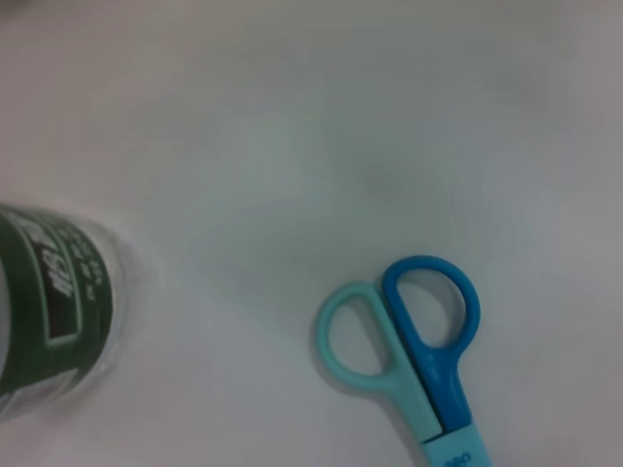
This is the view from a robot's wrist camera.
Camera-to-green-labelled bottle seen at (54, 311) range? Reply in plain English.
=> Depth: 13.9 cm.
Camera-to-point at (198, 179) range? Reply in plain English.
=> Depth: 20.4 cm.
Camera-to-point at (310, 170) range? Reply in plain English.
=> Depth: 20.1 cm.
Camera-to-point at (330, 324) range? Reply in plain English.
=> Depth: 19.7 cm.
